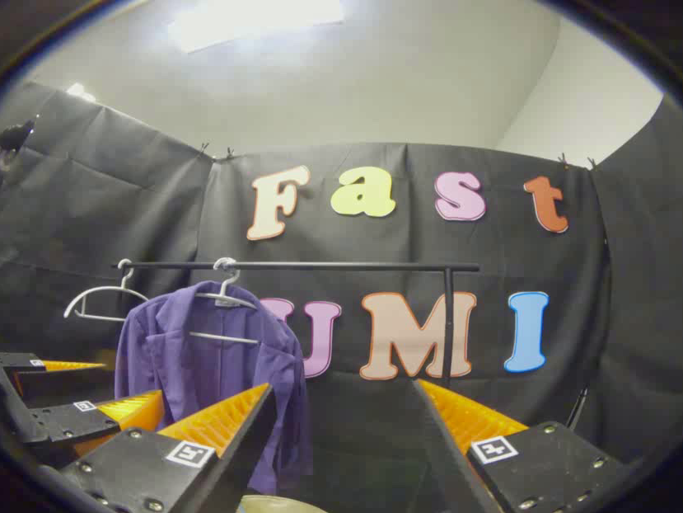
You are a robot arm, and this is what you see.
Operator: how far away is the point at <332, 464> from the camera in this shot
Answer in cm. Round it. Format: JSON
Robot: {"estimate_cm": 63}
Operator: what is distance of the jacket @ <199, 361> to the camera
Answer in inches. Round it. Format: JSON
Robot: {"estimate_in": 18}
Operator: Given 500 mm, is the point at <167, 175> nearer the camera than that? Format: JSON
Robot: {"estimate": false}
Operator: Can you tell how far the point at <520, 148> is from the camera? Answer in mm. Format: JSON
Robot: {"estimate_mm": 1294}
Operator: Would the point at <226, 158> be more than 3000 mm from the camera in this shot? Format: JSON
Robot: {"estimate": false}
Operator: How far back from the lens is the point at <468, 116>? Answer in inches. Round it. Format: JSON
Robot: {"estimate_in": 59}
